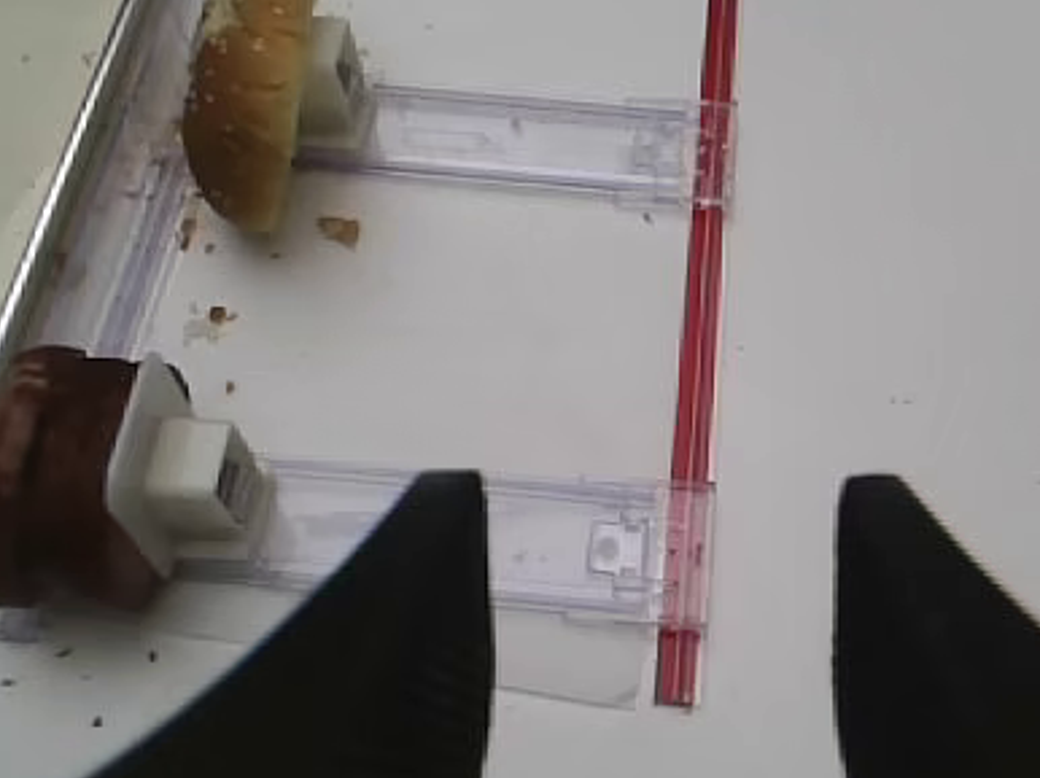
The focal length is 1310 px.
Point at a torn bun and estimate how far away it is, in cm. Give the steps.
Pixel: (254, 44)
Edges: (195, 61), (302, 79)
Span in pixels = sqrt((302 - 195)**2 + (79 - 61)**2) = 109 px
Actual span ~ 2.9 cm
Depth = focal length * actual span / span in pixels = 1310 * 2.9 / 109 = 34.9 cm
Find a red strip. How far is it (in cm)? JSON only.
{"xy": [696, 389], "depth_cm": 37.6}
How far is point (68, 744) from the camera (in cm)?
31.6
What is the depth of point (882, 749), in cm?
9.8
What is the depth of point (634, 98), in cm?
43.1
